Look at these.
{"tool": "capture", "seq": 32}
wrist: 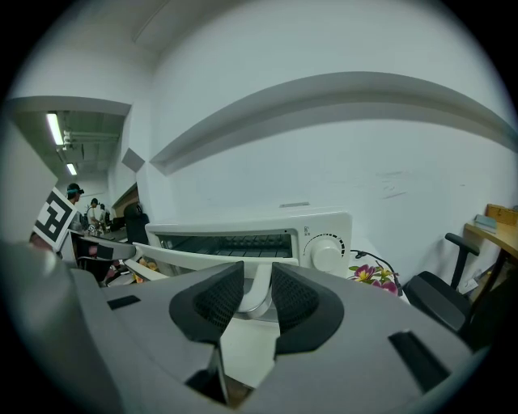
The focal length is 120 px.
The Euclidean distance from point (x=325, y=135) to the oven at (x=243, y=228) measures 58cm.
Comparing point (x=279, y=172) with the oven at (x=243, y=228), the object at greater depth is point (x=279, y=172).
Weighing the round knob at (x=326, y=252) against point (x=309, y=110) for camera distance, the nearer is the round knob at (x=326, y=252).
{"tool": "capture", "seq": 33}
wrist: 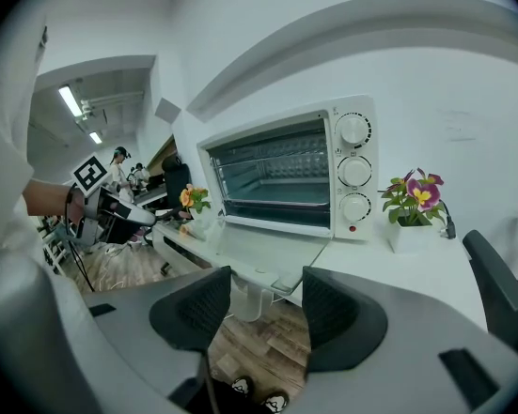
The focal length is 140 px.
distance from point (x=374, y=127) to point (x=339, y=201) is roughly 13cm
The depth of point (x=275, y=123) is 23cm.
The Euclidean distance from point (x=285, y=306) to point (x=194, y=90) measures 168cm.
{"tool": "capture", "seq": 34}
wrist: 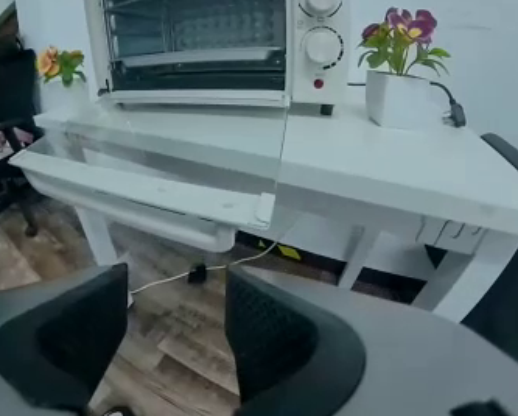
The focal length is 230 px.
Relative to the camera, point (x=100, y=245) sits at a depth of 57cm.
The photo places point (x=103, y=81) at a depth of 32cm.
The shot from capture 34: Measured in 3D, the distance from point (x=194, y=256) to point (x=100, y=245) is 51cm.
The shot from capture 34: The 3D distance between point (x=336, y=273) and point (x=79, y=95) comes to 110cm.
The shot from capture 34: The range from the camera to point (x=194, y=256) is 105cm.
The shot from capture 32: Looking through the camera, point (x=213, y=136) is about 71cm away.
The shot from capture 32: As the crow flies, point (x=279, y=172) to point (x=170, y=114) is 89cm.
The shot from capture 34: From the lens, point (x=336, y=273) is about 105cm away.
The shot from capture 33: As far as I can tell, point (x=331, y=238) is 26cm from the camera.
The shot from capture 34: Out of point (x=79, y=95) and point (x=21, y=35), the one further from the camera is point (x=21, y=35).
